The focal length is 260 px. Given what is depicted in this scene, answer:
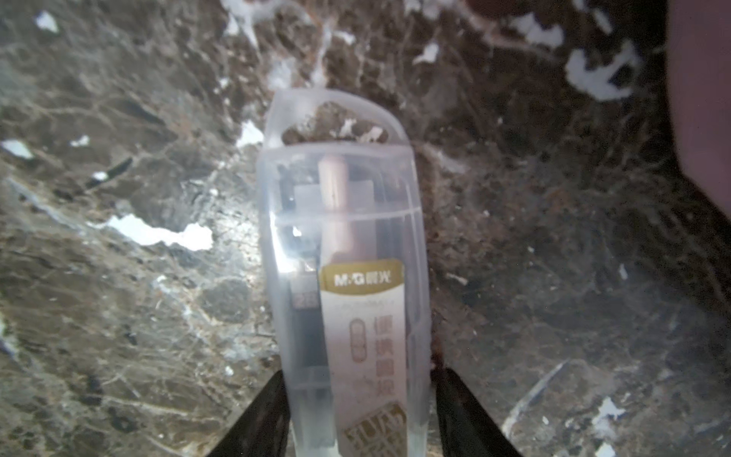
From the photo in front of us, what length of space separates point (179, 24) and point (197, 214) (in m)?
0.047

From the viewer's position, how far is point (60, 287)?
84 mm

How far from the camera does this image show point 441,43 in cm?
6.9

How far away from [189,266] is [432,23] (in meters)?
0.099

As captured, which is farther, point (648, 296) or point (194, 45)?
point (648, 296)

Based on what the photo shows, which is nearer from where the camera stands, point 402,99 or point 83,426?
point 402,99

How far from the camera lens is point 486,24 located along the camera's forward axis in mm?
68

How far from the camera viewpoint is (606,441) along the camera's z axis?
0.360 ft

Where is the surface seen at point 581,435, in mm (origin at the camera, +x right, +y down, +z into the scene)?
(93, 79, 108)

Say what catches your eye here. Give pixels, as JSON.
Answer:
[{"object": "clear plastic stationery case", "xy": [343, 237]}]

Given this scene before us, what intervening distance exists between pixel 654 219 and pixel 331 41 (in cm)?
11.4

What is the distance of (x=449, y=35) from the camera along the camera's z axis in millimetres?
69

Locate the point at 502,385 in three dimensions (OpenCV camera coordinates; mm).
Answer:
(55, 54, 100)

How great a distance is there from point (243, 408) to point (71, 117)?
0.104 metres

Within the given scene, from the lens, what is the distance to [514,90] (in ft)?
0.238

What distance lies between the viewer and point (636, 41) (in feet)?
0.230

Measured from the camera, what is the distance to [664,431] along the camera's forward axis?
0.357ft
